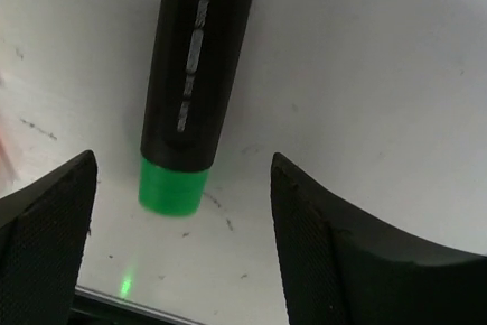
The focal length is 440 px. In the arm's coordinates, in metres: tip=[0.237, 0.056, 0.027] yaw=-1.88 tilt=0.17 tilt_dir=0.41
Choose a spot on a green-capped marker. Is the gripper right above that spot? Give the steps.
Green-capped marker: pixel (192, 89)
Going straight down, the gripper lands at: (184, 151)
Gap right in the picture ≈ 0.003 m
Gap up in the picture ≈ 0.028 m
Picture right, in the arm's axes = (cos(yaw), sin(yaw)) = (cos(-1.88), sin(-1.88)) = (-0.304, -0.953)
Picture up, in the arm's axes = (-sin(yaw), cos(yaw)) = (0.953, -0.304)
Move = gap right × picture right + gap up × picture up = 0.003 × (-0.304, -0.953) + 0.028 × (0.953, -0.304) = (0.026, -0.011) m
New position = tip + move = (0.237, 0.056) + (0.026, -0.011) = (0.263, 0.045) m
Length of the move = √(0.026² + (-0.011)²) = 0.028 m
Lined up (within 0.02 m)? 0.028 ≥ 0.02, so no
